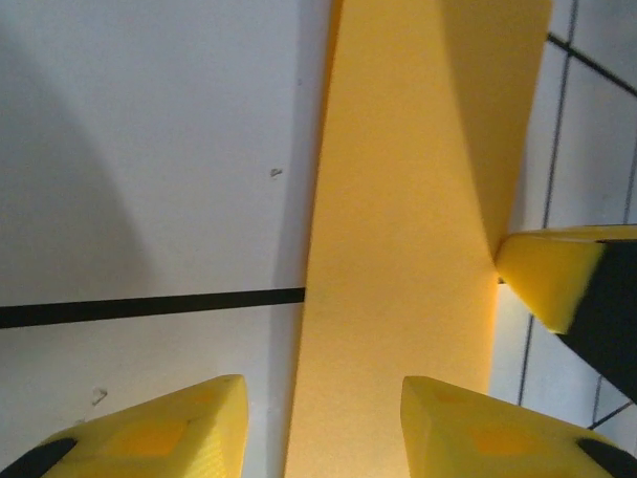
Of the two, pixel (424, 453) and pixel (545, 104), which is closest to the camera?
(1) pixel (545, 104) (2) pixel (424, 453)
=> (2) pixel (424, 453)
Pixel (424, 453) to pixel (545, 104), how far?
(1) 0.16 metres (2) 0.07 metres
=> (1) 0.16 metres
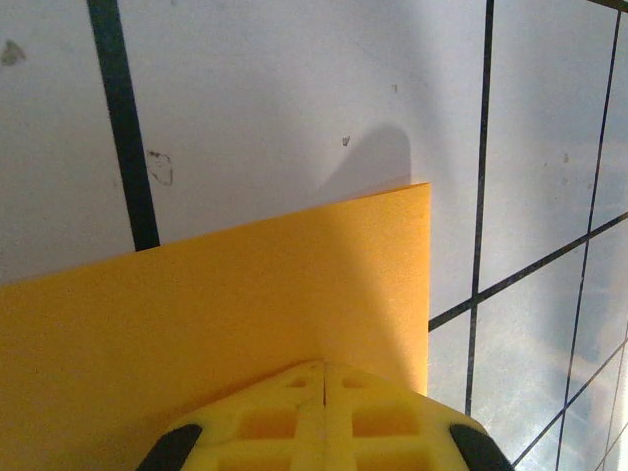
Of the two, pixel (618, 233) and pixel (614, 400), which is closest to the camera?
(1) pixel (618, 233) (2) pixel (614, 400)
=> (1) pixel (618, 233)
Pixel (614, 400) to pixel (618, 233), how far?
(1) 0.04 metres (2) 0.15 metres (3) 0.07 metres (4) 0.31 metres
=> (2) 0.15 metres
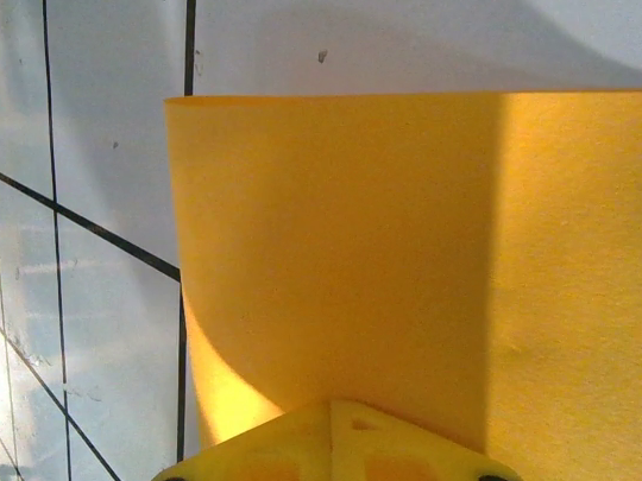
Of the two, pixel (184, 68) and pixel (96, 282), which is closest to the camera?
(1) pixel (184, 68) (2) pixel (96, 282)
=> (1) pixel (184, 68)
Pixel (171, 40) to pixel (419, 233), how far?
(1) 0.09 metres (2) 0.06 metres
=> (1) 0.09 metres
